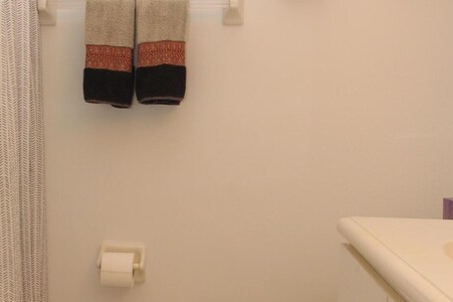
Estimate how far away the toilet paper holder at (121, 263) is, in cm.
239.5
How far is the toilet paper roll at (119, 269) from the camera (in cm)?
230.1
